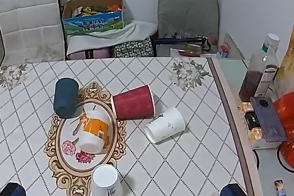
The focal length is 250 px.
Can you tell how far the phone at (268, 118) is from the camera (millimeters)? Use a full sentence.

Measured from the camera, the phone at (268, 118) is 609 mm away.

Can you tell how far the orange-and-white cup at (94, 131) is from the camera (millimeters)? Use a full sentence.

Measured from the camera, the orange-and-white cup at (94, 131) is 599 mm away.

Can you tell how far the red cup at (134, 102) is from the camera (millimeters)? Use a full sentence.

Measured from the camera, the red cup at (134, 102) is 660 mm away.

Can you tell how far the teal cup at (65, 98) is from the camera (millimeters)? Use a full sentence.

Measured from the camera, the teal cup at (65, 98) is 690 mm away.

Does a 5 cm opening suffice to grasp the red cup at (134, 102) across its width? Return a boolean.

False

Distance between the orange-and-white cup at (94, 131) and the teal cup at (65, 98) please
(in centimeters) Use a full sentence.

Measured point to point, the orange-and-white cup at (94, 131) and the teal cup at (65, 98) are 15.5 cm apart.

